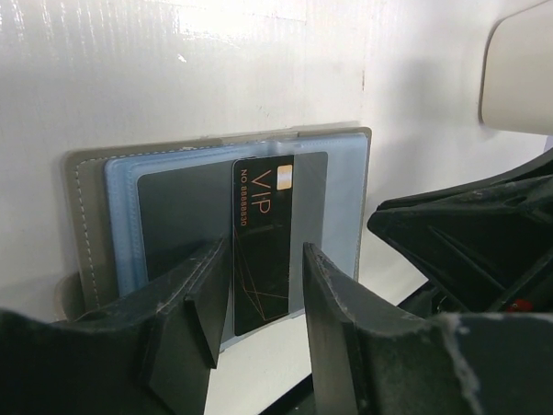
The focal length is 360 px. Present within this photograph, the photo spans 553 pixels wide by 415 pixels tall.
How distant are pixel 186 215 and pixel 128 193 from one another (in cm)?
2.4

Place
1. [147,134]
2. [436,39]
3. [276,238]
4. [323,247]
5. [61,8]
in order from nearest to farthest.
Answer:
[61,8] → [147,134] → [276,238] → [323,247] → [436,39]

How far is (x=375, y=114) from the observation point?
0.217 meters

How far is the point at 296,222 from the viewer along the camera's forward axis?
17.6cm

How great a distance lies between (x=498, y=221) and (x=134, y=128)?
17.0 centimetres

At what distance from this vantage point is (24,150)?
10.1 centimetres

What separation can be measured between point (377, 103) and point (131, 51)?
14.8cm

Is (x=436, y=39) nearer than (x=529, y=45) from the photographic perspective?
Yes

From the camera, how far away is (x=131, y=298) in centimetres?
8.6

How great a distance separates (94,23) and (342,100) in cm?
12.5

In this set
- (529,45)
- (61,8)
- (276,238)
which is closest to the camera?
(61,8)

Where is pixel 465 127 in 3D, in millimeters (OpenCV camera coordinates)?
(168, -71, 319)

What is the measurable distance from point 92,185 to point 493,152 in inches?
16.20

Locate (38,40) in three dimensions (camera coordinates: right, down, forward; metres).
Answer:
(-0.065, -0.046, 0.097)

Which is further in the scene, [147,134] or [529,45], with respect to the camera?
[529,45]

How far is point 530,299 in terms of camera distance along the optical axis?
0.170 m

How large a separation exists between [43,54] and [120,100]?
24 mm

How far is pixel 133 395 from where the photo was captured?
61 millimetres

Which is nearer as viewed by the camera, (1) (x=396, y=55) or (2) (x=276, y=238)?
(2) (x=276, y=238)

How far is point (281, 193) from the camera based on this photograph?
0.539ft

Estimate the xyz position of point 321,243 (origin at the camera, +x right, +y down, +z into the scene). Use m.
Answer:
(0.024, 0.019, 0.193)

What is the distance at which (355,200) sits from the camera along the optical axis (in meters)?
0.205

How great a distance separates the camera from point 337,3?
6.78 inches
